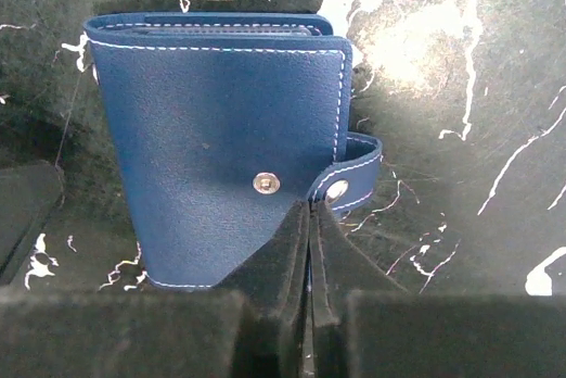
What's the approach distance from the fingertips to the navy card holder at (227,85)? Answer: roughly 1.6cm
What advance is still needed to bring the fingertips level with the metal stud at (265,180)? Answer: roughly 0.6cm
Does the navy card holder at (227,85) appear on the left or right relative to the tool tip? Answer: left
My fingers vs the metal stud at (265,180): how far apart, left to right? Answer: left by 0.8cm
